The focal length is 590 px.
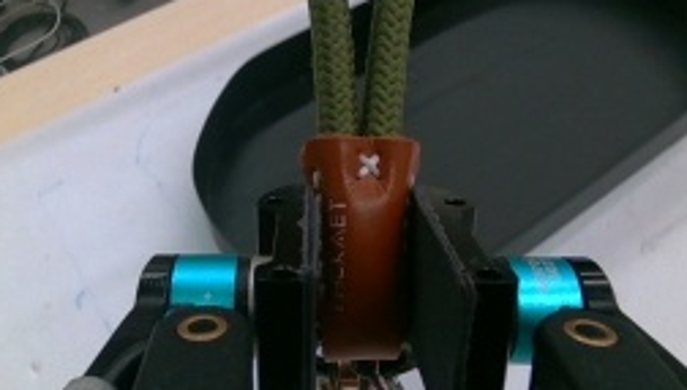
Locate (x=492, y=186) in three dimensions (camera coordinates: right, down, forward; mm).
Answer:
(70, -4, 286)

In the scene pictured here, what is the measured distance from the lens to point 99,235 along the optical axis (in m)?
0.27

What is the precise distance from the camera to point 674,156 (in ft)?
0.98

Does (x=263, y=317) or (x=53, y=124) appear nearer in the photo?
(x=263, y=317)

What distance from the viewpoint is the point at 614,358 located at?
6.4 centimetres

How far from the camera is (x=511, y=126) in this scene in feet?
1.01

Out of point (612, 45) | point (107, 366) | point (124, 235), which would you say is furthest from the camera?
point (612, 45)

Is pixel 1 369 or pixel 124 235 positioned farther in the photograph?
pixel 124 235

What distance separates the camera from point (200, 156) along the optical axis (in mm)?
263

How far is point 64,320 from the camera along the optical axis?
0.804 ft

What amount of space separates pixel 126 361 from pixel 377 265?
0.120ft

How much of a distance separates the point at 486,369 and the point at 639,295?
20.9 cm

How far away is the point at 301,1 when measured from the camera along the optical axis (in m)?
0.40

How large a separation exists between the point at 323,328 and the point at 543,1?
0.34 m

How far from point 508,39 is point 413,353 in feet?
0.98

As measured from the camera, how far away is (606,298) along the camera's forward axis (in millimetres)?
79

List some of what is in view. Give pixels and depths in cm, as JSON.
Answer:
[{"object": "keychain", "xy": [358, 249], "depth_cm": 8.5}]

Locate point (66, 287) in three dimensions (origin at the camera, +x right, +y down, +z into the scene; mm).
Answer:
(-124, 41, 255)
